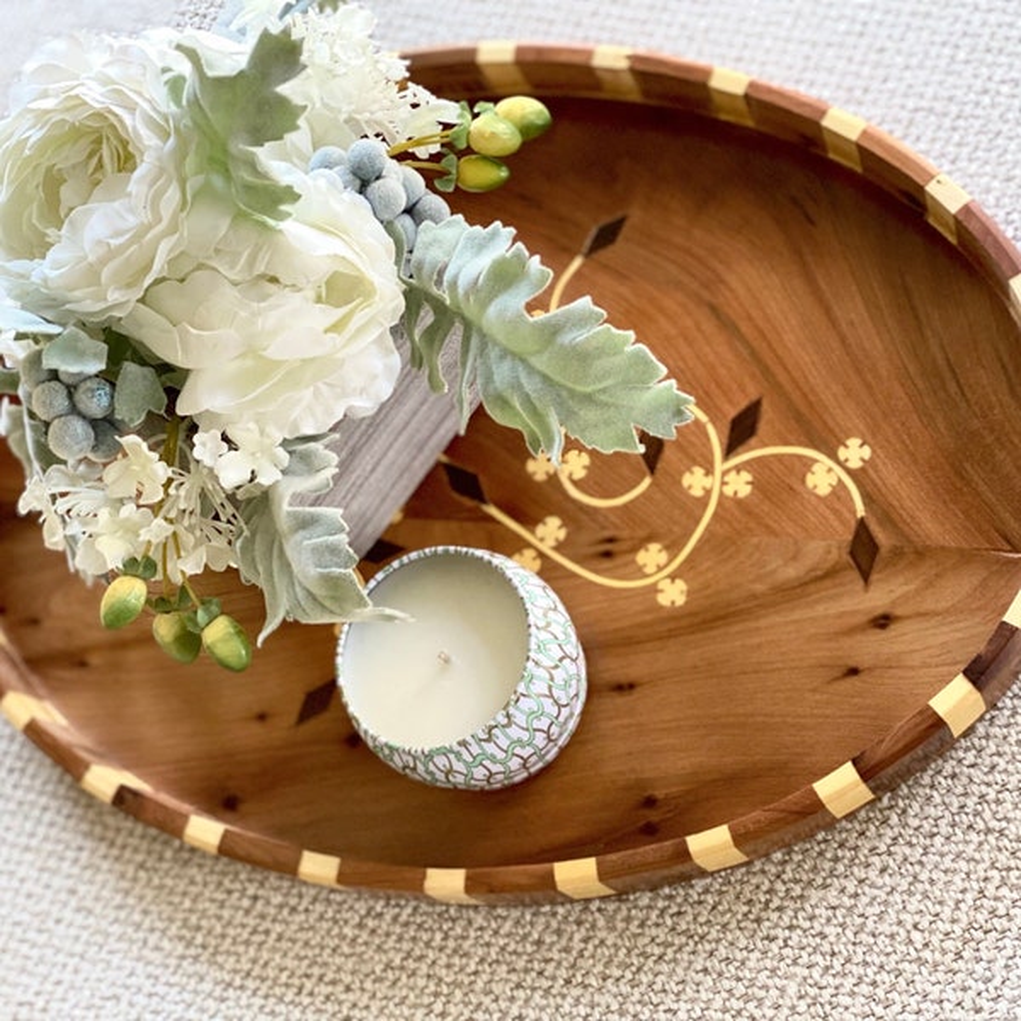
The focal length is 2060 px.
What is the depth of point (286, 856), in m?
0.676
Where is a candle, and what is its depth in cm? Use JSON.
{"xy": [463, 669], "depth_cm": 65.2}
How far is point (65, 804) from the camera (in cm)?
75.6
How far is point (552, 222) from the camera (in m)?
0.736
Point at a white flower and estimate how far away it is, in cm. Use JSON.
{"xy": [283, 319], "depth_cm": 56.3}
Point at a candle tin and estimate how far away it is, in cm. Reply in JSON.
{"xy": [524, 707], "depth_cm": 62.8}
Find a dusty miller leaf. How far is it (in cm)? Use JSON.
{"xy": [531, 346], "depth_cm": 58.1}
